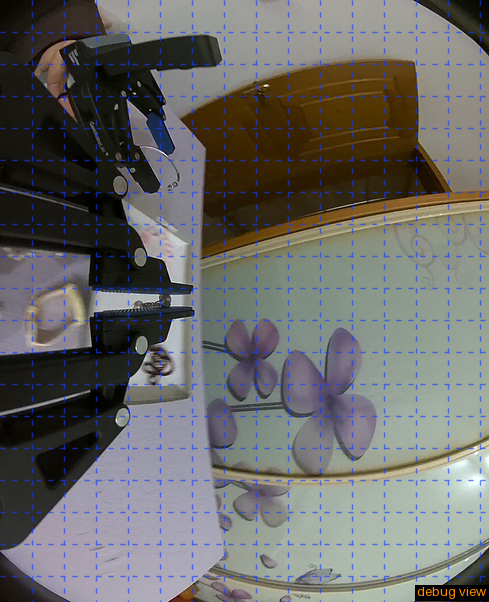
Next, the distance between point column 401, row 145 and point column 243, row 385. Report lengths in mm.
1950 mm.
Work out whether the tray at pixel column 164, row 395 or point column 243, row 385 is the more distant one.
Point column 243, row 385.
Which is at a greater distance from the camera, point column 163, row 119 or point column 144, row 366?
Point column 144, row 366.
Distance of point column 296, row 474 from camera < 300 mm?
No.
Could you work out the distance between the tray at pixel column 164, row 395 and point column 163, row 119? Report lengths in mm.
381 mm.
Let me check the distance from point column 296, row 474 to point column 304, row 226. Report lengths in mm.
844 mm.
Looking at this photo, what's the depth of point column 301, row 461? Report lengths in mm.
598 mm.
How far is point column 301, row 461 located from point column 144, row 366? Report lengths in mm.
605 mm.
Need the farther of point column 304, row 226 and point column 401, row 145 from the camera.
Point column 401, row 145.
